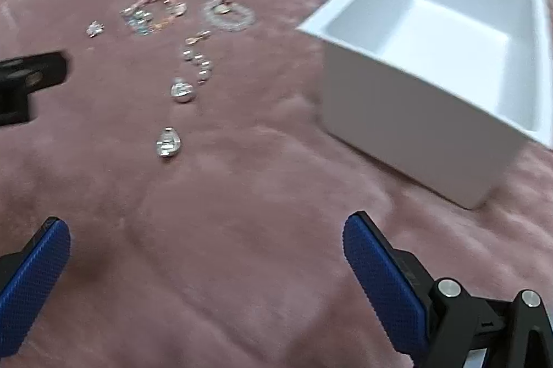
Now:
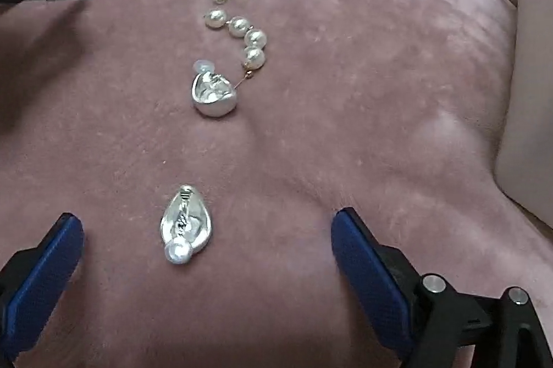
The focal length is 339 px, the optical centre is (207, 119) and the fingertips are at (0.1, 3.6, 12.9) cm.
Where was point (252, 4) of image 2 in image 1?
[207, 45]
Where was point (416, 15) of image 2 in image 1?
[298, 44]
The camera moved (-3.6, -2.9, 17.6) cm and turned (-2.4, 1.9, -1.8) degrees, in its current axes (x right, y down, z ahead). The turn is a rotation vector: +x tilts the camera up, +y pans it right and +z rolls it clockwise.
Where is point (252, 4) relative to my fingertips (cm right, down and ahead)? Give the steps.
In image 1: (207, 45)
Lens distortion: small
Without the rotation = (207, 45) rotated by (2.4, -1.9, 1.8) degrees = (198, 30)
Parallax in x = 198 - 252 = -54 px
Pixels from centre = 198 - 207 = -9 px
Depth = (focal length · move right - pixels from centre · move ahead) / parallax = (339 · (-3.6) - (-9) · 17.6) / (-54) = (-1220.4 - (-158.4)) / (-54) = -1062 / (-54) = 19.7 cm
Right of the camera ≈ 2.7 cm
Down from the camera ≈ -7.0 cm
Offset = (right, down, depth) - fingertips = (2.7, -7.0, 19.7) - (0.1, 3.6, 12.9) = (2.6, -10.6, 6.8) cm
Between the fingers? no
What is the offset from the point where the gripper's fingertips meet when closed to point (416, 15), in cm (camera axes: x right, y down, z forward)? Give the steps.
In image 1: (298, 44)
Lens distortion: too large to triangulate
Depth by eye ≈ 16.6 cm
Right of the camera ≈ 12.4 cm
Down from the camera ≈ -6.2 cm
Offset = (right, down, depth) - fingertips = (12.4, -6.2, 16.6) - (0.1, 3.6, 12.9) = (12.3, -9.8, 3.7) cm
Between the fingers? no
